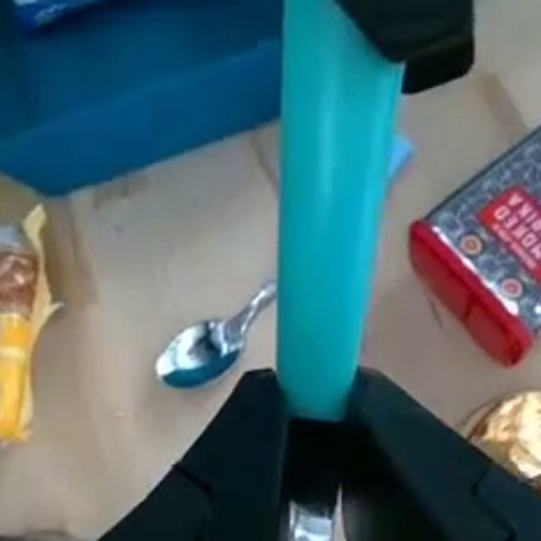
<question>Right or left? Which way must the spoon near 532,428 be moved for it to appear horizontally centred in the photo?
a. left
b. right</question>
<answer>a</answer>
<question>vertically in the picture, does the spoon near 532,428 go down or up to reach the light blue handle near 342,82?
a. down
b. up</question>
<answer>b</answer>
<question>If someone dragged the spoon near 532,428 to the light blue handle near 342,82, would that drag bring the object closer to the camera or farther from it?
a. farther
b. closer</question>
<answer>b</answer>
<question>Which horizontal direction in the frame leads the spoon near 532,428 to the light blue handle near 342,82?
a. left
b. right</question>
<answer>a</answer>
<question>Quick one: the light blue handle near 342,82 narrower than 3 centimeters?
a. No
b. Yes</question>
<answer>b</answer>
